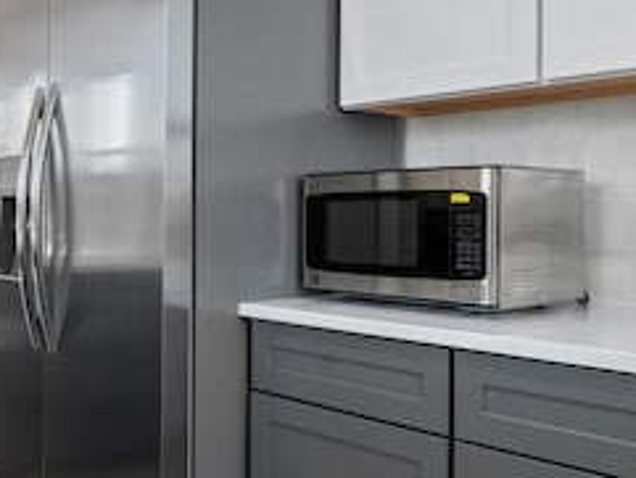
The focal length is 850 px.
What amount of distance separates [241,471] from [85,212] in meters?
0.74

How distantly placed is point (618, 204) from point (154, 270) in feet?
3.60

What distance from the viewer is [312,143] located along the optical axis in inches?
87.6

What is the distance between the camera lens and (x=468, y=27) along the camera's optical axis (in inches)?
78.5

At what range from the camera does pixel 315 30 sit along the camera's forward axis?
2.22m

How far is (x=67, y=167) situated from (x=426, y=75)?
93 centimetres

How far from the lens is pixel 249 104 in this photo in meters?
2.05

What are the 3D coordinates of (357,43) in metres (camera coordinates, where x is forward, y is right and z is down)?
(2.21, 0.09, -0.50)

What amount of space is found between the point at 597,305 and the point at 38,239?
1390 millimetres

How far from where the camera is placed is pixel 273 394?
201cm

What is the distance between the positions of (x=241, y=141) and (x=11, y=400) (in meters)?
1.03

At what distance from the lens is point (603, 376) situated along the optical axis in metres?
1.48

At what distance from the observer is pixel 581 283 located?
6.93 feet

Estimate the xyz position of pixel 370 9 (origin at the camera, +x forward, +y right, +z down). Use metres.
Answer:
(2.18, 0.12, -0.58)

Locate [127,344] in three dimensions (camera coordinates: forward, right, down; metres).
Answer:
(1.99, -0.46, 0.25)

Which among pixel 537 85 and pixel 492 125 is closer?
pixel 537 85

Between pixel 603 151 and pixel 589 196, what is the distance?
11cm

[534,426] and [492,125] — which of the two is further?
[492,125]

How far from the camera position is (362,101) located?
7.28 feet

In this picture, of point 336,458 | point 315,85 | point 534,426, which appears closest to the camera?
point 534,426

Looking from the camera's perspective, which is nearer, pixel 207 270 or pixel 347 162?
pixel 207 270

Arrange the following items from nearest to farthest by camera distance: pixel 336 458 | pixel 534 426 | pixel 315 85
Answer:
pixel 534 426 → pixel 336 458 → pixel 315 85

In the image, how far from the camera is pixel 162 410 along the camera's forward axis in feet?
6.26
